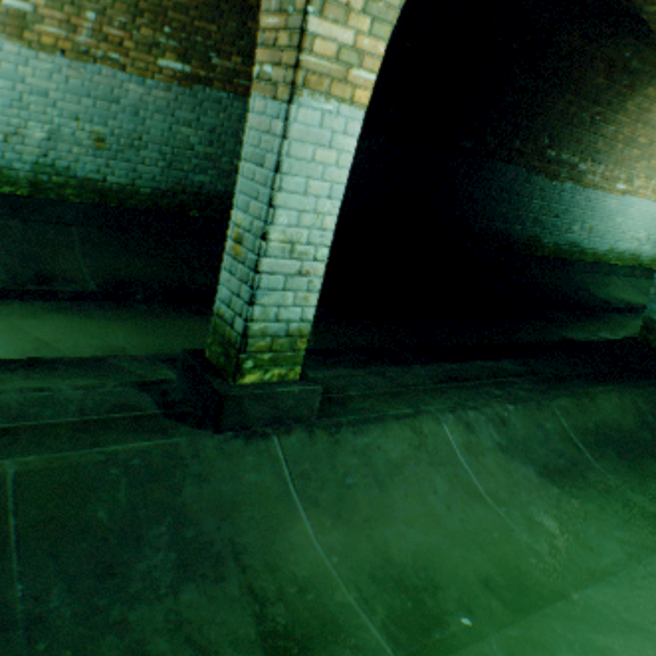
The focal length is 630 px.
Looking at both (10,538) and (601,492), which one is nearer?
(10,538)

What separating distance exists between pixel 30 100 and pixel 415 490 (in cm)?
597

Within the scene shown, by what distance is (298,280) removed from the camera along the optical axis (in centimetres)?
368

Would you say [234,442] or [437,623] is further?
[234,442]

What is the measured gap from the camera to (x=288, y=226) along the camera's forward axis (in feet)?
11.5

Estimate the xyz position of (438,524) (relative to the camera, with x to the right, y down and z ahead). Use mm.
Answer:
(660, 1084, 3740)

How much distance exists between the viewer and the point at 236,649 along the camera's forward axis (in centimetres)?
280

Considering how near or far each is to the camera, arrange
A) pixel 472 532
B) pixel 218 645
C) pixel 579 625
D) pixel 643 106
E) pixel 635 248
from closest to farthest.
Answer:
pixel 218 645 → pixel 579 625 → pixel 472 532 → pixel 643 106 → pixel 635 248

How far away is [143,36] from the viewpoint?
7.33 m

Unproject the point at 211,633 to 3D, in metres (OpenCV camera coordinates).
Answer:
(-0.43, 1.18, 2.84)

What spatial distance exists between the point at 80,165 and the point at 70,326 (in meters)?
2.46

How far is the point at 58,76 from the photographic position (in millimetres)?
7142

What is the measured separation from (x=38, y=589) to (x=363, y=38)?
2.86 metres

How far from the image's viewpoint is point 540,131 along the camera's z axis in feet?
36.3

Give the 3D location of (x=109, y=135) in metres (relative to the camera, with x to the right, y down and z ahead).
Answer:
(-2.48, -2.29, 7.64)

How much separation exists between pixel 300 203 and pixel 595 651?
275cm

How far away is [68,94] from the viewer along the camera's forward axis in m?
7.26

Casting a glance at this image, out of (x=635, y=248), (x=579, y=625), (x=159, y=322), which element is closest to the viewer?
(x=579, y=625)

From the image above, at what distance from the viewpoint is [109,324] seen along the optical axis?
20.7 feet

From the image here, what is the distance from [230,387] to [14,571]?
123 cm

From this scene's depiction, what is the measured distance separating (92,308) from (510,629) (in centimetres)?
490

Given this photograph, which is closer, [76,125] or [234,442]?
[234,442]

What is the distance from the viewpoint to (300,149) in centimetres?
336
